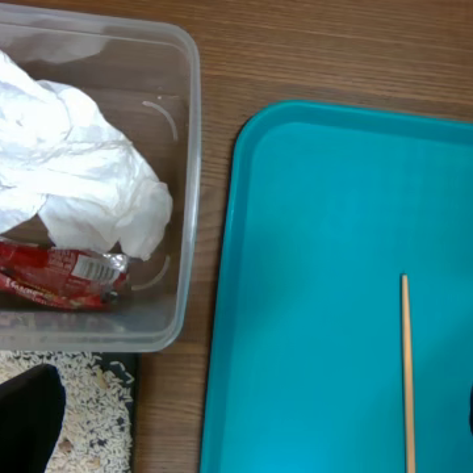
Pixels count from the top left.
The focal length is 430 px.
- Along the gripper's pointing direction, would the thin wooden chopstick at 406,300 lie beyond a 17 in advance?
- no
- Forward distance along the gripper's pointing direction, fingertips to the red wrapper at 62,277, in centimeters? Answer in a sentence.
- The red wrapper at 62,277 lies ahead of the gripper tips, along the gripper axis, by 19.2 cm.
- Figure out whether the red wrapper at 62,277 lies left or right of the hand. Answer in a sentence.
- Horizontally, the red wrapper at 62,277 is offset from the gripper to the left.
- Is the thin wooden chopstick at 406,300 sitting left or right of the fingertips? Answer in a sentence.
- Measured against the claw, the thin wooden chopstick at 406,300 lies right.
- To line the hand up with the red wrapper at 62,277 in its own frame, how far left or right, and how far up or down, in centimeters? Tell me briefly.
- Shift 14.9 cm to the left and 8.9 cm down.
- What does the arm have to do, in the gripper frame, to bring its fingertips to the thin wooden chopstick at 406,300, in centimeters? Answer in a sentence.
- Go 11.4 cm to the right, 12.9 cm down and 22.4 cm forward.
